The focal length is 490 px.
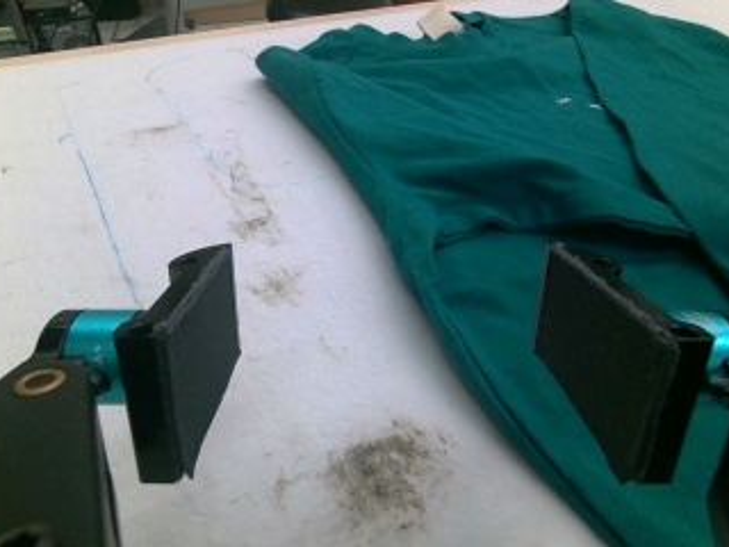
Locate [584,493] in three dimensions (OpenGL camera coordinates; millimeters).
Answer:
(53, -53, -122)

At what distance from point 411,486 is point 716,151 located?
0.243 metres

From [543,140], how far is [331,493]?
8.01 inches

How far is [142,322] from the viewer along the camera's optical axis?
0.237 feet

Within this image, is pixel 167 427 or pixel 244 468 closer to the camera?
pixel 167 427

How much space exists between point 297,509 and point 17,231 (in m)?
0.155

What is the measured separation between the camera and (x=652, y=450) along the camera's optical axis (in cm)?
7.7

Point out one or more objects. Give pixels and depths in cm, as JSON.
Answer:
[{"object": "green shirt", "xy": [600, 137], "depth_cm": 26.0}, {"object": "white mat", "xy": [33, 172], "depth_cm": 21.5}]

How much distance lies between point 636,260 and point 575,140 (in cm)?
9.2

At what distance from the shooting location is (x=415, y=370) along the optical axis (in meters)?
0.150

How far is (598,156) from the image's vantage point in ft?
0.801

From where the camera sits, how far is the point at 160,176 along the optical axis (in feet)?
0.715

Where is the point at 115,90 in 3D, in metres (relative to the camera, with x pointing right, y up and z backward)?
(-0.147, 0.108, -0.281)

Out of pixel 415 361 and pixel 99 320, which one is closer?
pixel 99 320

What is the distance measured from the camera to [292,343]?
6.07 inches

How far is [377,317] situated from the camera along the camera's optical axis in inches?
6.46

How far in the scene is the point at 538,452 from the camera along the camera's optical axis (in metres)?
0.129

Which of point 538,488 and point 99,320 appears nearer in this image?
point 99,320
